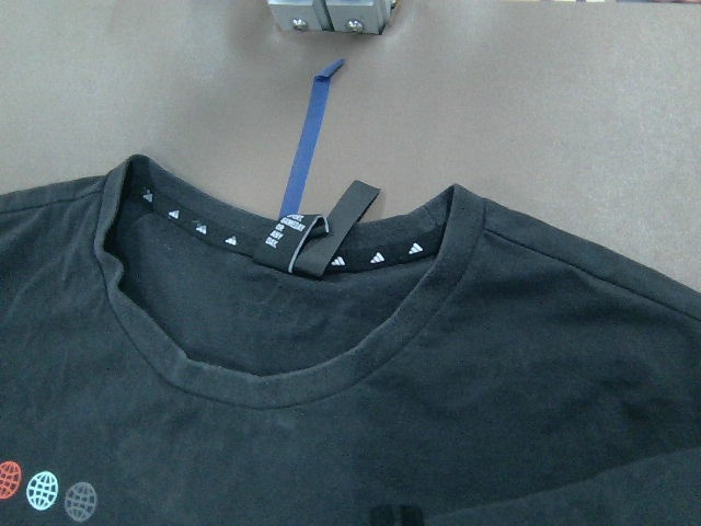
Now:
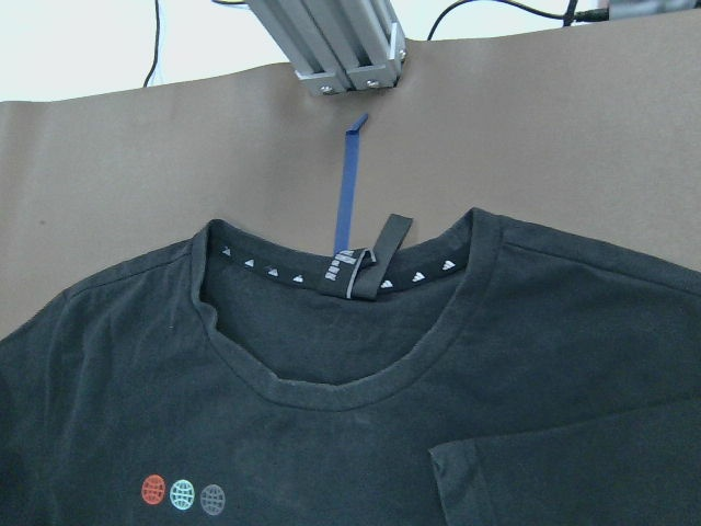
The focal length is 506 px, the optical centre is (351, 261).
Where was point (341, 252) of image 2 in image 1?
[288, 216]
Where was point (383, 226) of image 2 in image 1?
[344, 192]
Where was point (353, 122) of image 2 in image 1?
[324, 66]
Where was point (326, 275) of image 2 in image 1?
[267, 241]
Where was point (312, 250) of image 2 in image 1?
[254, 209]
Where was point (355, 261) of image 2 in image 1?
[304, 228]
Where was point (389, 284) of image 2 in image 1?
[341, 262]
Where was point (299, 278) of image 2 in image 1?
[232, 240]
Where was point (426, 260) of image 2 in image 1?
[390, 239]
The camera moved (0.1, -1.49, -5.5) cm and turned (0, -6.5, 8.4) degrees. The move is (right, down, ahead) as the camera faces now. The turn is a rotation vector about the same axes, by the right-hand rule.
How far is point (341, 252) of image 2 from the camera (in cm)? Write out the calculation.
Same point in image 1: (288, 216)
Lens distortion: small
With the camera's turn undone = (288, 216) rotated by (0, 6.5, -8.4) degrees = (340, 222)
Parallax in y = 222 - 252 = -30 px
Pixels from centre = 222 - 261 = -39 px
Depth = (focal length * move down - pixels from centre * move ahead) / parallax = (506 * (-1.49) - (-39) * (-5.5)) / (-30) = (-753.94 - 214.5) / (-30) = -968.44 / (-30) = 32.3 cm
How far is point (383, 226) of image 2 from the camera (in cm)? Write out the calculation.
Same point in image 1: (344, 192)
Lens distortion: small
With the camera's turn undone = (344, 192) rotated by (0, 6.5, -8.4) degrees = (391, 189)
Parallax in y = 189 - 226 = -37 px
Pixels from centre = 189 - 261 = -72 px
Depth = (focal length * move down - pixels from centre * move ahead) / parallax = (506 * (-1.49) - (-72) * (-5.5)) / (-37) = (-753.94 - 396) / (-37) = -1149.94 / (-37) = 31.1 cm
